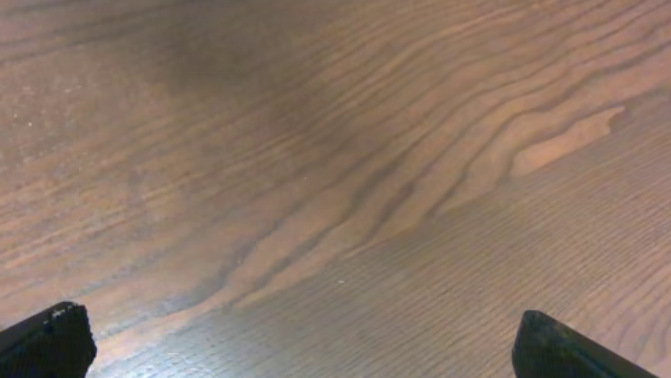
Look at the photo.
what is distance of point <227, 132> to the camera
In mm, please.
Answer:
Approximately 289 millimetres
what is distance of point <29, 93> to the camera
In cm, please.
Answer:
Approximately 25.3 centimetres
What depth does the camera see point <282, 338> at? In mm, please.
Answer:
Approximately 293 millimetres
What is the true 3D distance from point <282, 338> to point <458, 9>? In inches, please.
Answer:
Approximately 10.7 inches
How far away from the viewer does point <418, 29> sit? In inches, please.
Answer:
Approximately 13.2 inches
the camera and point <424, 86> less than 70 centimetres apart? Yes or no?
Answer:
Yes
